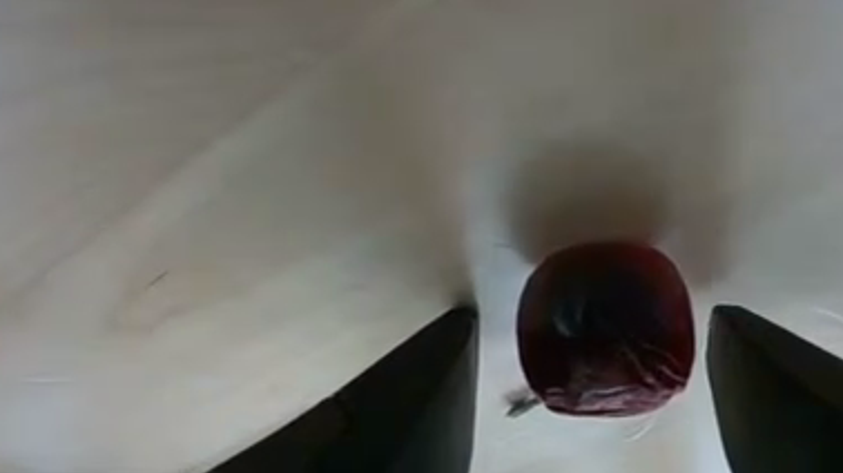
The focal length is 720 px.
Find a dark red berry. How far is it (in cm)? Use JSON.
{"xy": [603, 329], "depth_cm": 8.9}
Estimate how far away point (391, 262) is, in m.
0.099
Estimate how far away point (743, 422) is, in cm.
7.6
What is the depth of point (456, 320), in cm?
9.7
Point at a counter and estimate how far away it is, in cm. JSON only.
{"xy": [123, 65], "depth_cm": 7.3}
